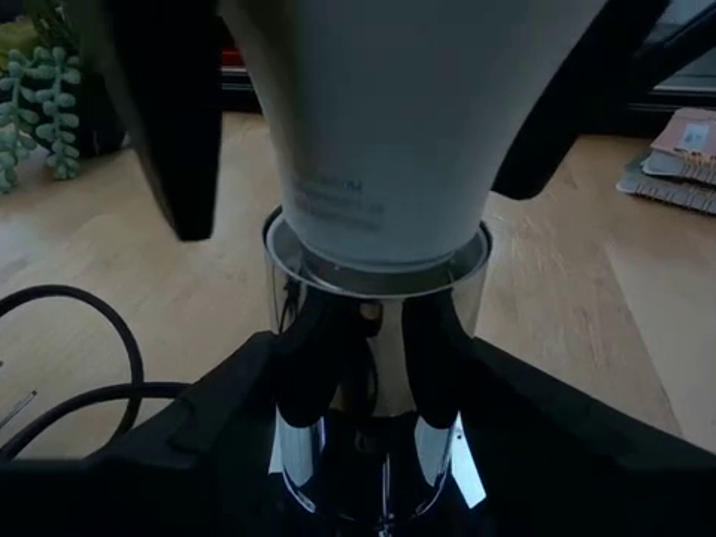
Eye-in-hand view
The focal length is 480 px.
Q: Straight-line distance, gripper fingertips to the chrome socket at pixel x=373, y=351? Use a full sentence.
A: The chrome socket at pixel x=373, y=351 sits 1.0 inches from the gripper's fingertips.
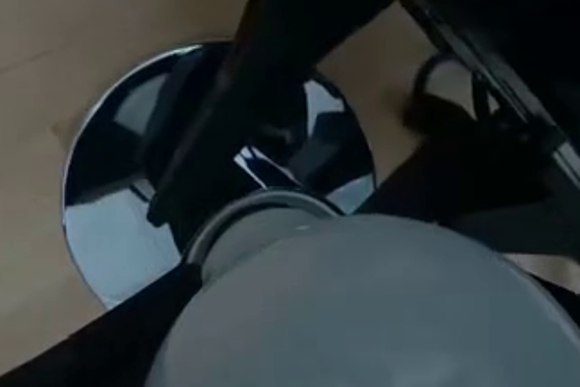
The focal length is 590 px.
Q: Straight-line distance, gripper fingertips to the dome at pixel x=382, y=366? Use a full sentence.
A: The dome at pixel x=382, y=366 sits 2.0 inches from the gripper's fingertips.
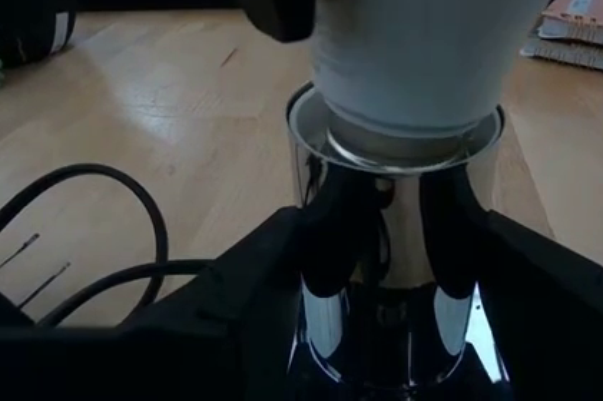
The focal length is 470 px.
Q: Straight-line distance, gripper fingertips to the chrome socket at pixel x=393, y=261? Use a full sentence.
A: The chrome socket at pixel x=393, y=261 sits 0.8 inches from the gripper's fingertips.
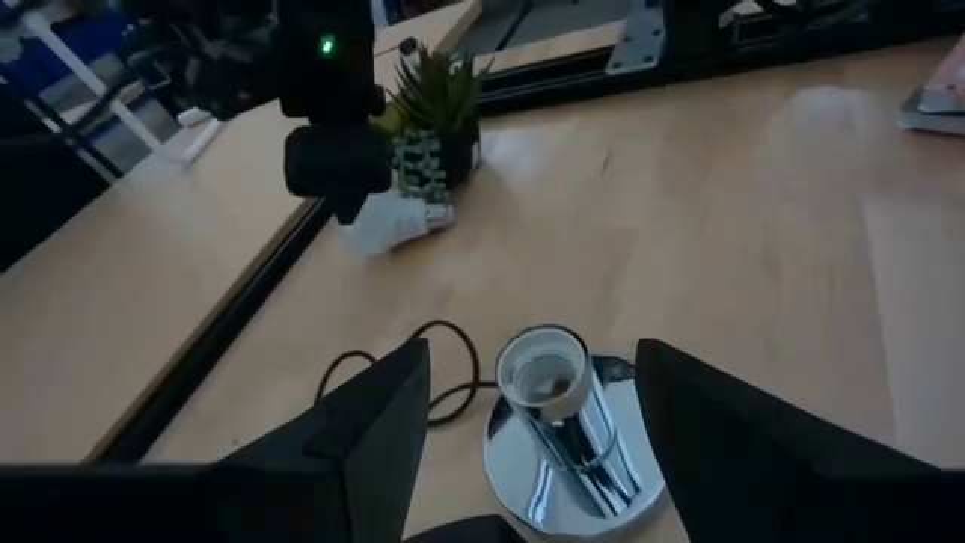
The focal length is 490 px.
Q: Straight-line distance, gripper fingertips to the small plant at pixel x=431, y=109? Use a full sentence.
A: The small plant at pixel x=431, y=109 sits 13.6 inches from the gripper's fingertips.
